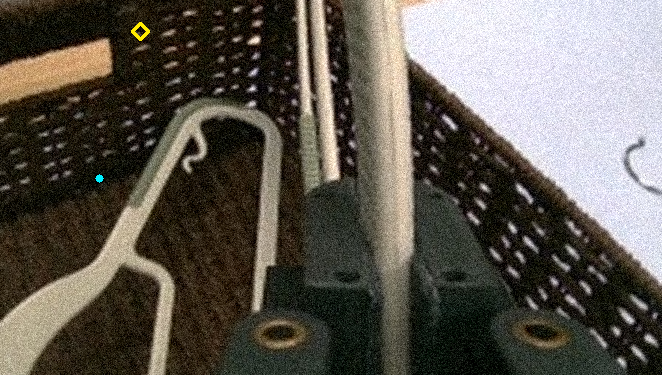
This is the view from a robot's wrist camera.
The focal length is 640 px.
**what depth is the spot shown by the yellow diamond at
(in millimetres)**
310mm

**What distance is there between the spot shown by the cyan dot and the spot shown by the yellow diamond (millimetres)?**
90mm

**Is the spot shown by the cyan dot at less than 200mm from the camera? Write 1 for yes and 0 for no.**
0

